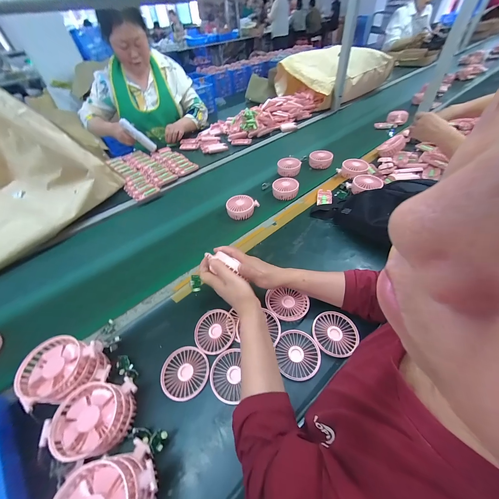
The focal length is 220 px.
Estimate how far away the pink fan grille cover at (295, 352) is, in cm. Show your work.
Opposite edges: (297, 330), (297, 381)
Actual size ≈ 10.1 cm
Apparent size = 381 − 330 = 51 px
Depth = focal length × actual size ÷ apparent size = 220 × 10.1 ÷ 51 = 43.6 cm
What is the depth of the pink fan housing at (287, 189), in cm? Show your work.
Opposite edges: (272, 189), (299, 189)
Actual size ≈ 9.3 cm
Apparent size = 299 − 272 = 27 px
Depth = focal length × actual size ÷ apparent size = 220 × 9.3 ÷ 27 = 75.8 cm
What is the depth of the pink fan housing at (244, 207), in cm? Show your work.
Opposite edges: (225, 205), (259, 205)
Actual size ≈ 11.1 cm
Apparent size = 259 − 225 = 34 px
Depth = focal length × actual size ÷ apparent size = 220 × 11.1 ÷ 34 = 71.8 cm
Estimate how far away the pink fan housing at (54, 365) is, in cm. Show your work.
Opposite edges: (17, 370), (83, 369)
Actual size ≈ 10.8 cm
Apparent size = √((83 − 17)² + (370 − 369)²) = 66 px
Depth = focal length × actual size ÷ apparent size = 220 × 10.8 ÷ 66 = 36.0 cm
